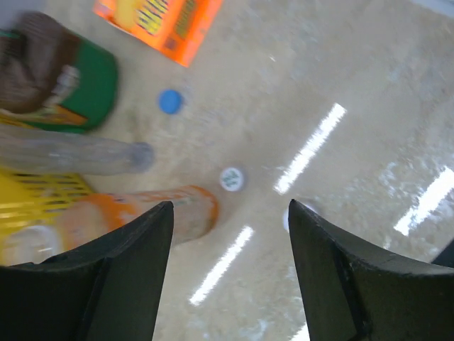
Which way do you tap the white cap @ (232, 179), left or right in this view, to open the gap between it and the bottle @ (98, 214)? Answer: right
Towing the white cap @ (232, 179) and the bottle @ (98, 214) away from the lens together, is the white cap @ (232, 179) the trailing one? Answer: no
Is the bottle @ (98, 214) less or more of a hazard to an arm working on the left side of the view than to one on the right? Answer: more
